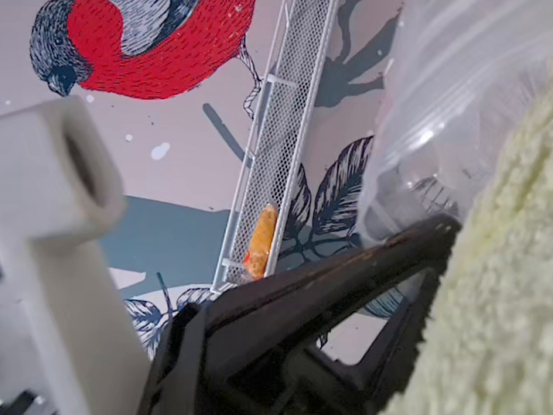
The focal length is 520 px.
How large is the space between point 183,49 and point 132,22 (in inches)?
2.63

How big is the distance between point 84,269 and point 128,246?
1.870ft

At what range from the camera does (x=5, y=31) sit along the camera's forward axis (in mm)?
738

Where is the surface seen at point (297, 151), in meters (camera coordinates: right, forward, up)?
(0.031, 0.626, 0.061)

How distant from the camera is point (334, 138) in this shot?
68.7 centimetres

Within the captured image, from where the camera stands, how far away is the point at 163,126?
0.712 metres

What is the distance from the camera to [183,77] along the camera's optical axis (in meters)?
0.713

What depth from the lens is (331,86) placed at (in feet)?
2.269

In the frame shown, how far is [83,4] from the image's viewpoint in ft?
2.398

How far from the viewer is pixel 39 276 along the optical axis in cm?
13.5

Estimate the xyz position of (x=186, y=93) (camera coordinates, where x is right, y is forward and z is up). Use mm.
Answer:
(-101, 712, 133)

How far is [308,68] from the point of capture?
63.3 cm

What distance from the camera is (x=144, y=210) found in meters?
0.708

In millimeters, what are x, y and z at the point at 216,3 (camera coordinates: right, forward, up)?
(-65, 713, 242)

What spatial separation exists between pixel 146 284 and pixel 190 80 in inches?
9.51
